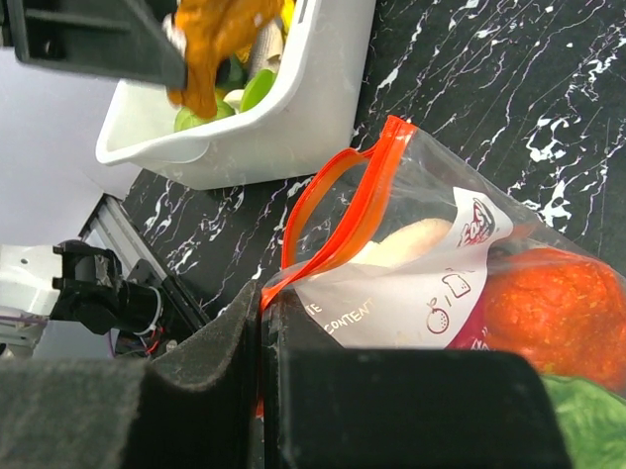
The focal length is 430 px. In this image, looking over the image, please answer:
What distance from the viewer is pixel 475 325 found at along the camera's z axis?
166 millimetres

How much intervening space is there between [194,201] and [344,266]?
0.501 m

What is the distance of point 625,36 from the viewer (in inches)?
13.79

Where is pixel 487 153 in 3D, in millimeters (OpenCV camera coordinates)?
(151, -70, 381)

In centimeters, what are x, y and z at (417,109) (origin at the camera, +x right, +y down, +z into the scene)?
(10.5, -12.7, 44.1)

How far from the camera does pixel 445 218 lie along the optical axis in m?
0.164

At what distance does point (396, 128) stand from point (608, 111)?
26.0 centimetres

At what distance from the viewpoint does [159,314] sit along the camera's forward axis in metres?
0.537

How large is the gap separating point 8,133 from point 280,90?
534 mm

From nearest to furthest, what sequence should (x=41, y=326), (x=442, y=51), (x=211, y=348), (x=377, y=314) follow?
(x=211, y=348) < (x=377, y=314) < (x=442, y=51) < (x=41, y=326)

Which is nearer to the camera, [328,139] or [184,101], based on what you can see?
[184,101]

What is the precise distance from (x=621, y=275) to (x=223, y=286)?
0.384m

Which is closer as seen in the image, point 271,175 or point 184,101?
point 184,101

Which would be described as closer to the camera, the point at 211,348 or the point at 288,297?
the point at 211,348

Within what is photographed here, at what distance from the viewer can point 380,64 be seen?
493 mm

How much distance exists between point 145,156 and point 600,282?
16.46 inches

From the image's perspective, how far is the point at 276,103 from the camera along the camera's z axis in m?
0.338

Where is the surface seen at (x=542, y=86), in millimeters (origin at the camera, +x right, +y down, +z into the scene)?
(194, -126, 374)

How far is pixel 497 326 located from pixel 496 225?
0.147 ft

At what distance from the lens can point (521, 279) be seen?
0.192m

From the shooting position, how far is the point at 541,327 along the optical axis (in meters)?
0.192

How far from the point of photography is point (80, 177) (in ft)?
2.401

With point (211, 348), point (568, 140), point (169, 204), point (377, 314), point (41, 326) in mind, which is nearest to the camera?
point (211, 348)
